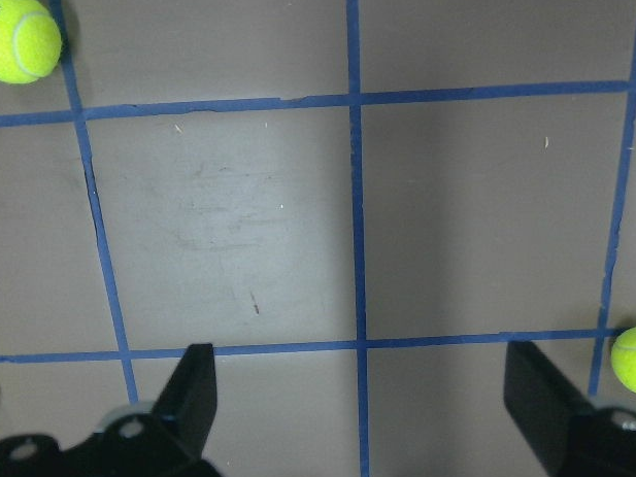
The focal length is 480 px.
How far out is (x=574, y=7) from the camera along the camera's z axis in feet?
1.270

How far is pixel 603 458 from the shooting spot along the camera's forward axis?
8.5 cm

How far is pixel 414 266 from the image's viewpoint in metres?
0.461

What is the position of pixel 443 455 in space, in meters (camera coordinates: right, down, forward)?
(0.139, 0.240, 0.531)

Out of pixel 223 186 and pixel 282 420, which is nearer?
pixel 223 186

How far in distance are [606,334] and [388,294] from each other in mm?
227

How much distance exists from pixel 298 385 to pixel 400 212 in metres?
0.211

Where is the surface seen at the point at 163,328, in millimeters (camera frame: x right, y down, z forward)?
(-154, 89, 484)

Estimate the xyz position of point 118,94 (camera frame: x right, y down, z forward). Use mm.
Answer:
(-171, -123, 413)

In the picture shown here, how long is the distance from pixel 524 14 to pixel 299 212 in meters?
0.251

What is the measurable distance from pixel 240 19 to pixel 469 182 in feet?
0.793

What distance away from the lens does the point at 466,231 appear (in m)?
0.449

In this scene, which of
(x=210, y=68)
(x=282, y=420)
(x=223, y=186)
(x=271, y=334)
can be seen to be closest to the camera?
(x=210, y=68)

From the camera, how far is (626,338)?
0.460m

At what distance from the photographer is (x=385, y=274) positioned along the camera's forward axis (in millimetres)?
464

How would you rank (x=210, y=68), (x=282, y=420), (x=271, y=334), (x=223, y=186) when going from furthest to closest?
(x=282, y=420)
(x=271, y=334)
(x=223, y=186)
(x=210, y=68)

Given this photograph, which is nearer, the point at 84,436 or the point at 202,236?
the point at 202,236

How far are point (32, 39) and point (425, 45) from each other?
30.2 centimetres

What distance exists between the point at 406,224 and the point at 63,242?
32.2cm

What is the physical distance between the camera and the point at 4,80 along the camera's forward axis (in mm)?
366

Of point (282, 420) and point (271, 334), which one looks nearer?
point (271, 334)

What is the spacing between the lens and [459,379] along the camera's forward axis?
0.500m

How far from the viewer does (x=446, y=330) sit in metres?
0.482
